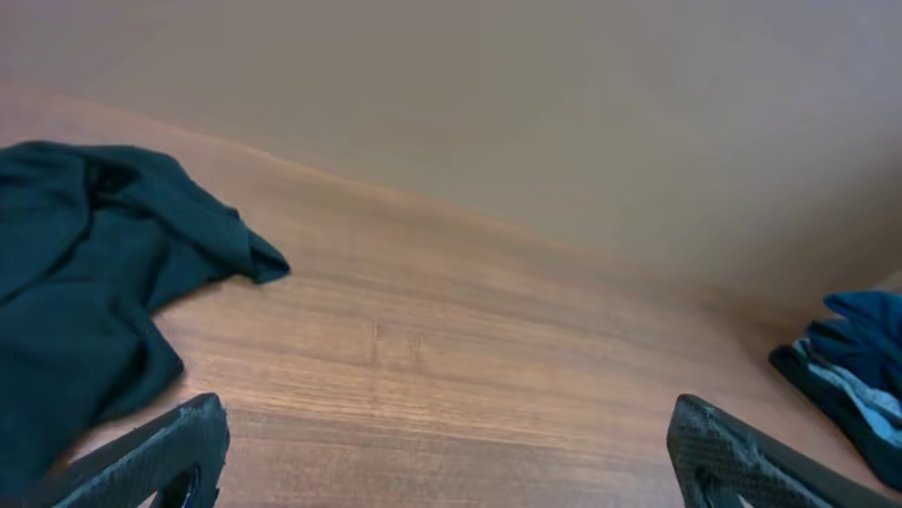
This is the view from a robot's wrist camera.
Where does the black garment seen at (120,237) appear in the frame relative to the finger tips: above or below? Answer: above
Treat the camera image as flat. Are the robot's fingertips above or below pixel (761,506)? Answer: above
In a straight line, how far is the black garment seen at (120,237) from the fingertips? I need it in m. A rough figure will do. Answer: around 0.32 metres
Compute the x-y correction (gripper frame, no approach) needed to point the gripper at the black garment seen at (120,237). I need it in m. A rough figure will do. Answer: left: 0.23 metres, down: 0.05 metres
